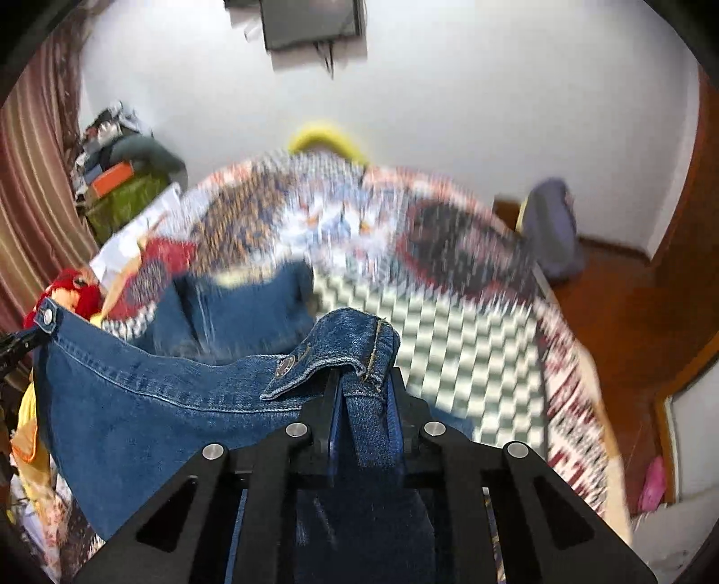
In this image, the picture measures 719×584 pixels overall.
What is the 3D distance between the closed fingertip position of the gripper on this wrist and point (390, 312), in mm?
161

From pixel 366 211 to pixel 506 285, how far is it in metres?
0.261

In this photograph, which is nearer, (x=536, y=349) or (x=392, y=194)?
(x=536, y=349)

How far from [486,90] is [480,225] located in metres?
0.936

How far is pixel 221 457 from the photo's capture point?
0.058 m

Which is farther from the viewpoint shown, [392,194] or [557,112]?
[557,112]

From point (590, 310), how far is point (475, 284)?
3.586 ft

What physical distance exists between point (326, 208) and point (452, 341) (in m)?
0.314

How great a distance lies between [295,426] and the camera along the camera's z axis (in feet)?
0.243

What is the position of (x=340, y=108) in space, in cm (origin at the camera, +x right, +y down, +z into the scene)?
(-10.1, -87.2, 100.7)

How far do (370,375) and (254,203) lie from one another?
1.501ft

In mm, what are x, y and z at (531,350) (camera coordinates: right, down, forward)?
(175, 49, 245)

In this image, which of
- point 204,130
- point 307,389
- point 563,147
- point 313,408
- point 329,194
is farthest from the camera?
point 204,130

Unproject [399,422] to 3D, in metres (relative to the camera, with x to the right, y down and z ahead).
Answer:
(0.011, 0.036, 0.078)

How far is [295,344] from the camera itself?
0.705ft

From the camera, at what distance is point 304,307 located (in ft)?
0.761

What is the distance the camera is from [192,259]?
1.401 ft

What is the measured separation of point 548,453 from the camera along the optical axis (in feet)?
0.555

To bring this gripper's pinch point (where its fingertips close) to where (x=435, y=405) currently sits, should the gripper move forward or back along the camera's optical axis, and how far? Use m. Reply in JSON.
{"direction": "forward", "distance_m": 0.093}

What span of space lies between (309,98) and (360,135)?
0.301 m

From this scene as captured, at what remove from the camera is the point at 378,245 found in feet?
1.185

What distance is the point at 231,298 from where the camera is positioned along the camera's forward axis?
0.249 metres

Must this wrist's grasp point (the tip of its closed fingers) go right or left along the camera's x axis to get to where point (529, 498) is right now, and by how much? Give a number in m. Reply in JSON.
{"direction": "right", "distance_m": 0.037}

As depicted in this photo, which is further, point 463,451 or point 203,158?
point 203,158

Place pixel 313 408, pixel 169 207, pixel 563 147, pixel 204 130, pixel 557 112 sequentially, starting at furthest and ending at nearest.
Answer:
pixel 204 130 > pixel 563 147 > pixel 557 112 > pixel 169 207 > pixel 313 408

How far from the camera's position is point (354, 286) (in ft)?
0.984

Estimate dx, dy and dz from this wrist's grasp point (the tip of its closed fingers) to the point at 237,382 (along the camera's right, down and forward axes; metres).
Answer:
(-0.071, 0.007, 0.007)
